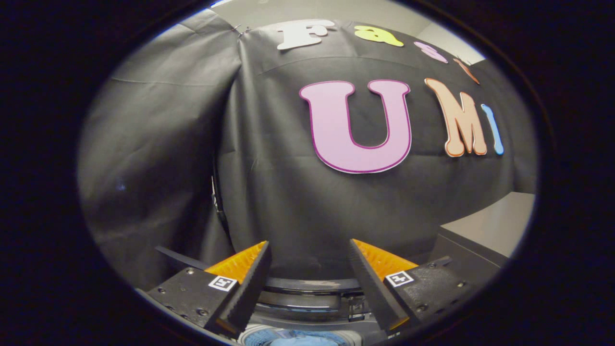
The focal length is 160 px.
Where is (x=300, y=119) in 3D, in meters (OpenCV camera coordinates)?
(-0.028, -0.159, 0.343)

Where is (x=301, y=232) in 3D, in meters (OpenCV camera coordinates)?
(-0.024, 0.141, 0.343)

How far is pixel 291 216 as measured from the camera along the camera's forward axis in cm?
34.6

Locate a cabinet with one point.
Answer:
(485, 230)

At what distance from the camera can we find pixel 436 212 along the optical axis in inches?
12.49

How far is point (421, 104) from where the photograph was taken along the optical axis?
0.31 metres

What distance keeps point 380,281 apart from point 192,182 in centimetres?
40.5

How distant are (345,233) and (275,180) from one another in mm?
212

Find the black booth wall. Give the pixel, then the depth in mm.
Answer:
(288, 192), 346 mm

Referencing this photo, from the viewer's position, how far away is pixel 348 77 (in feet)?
1.07

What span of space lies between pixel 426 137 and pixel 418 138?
2.8cm

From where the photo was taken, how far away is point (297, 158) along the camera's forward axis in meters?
0.34

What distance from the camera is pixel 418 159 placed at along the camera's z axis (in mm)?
320

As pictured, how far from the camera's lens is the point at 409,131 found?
1.033ft

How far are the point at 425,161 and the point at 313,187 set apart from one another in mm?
291

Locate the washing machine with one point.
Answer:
(312,300)

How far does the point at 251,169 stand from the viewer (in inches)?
13.71
